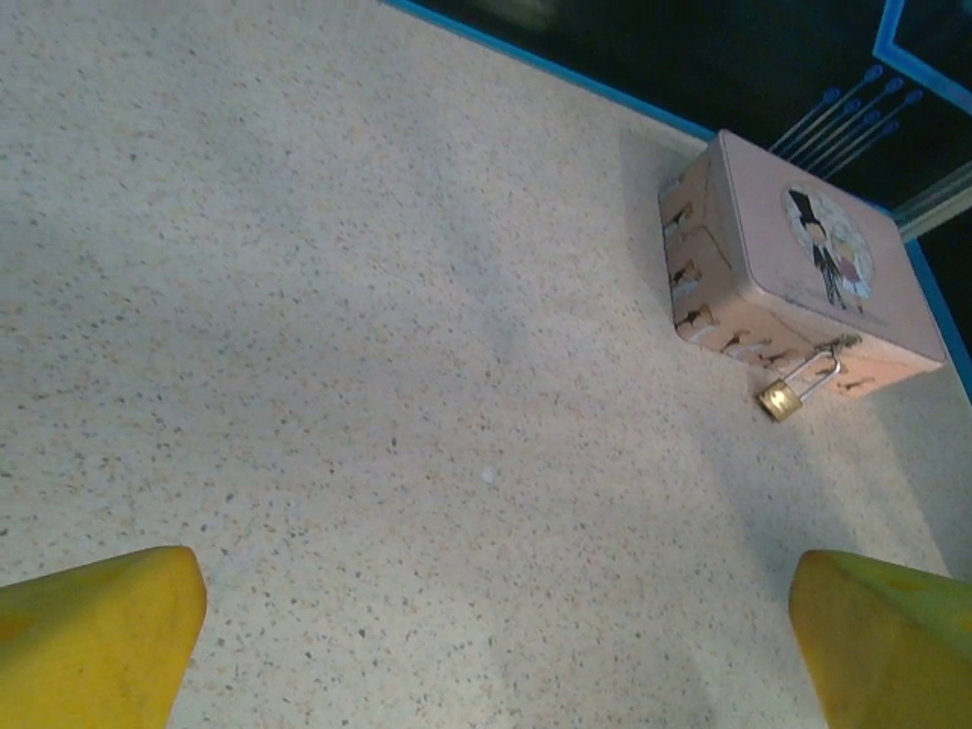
quick one: in the image, would the padlock go down or up to get to the pink tin at pixel 790,257?
Up.
Determine whether the pink tin at pixel 790,257 must move left or right to become horizontally centred in the image.
Left.
Does the padlock need moving right or left to be centred horizontally in the frame?
Left.
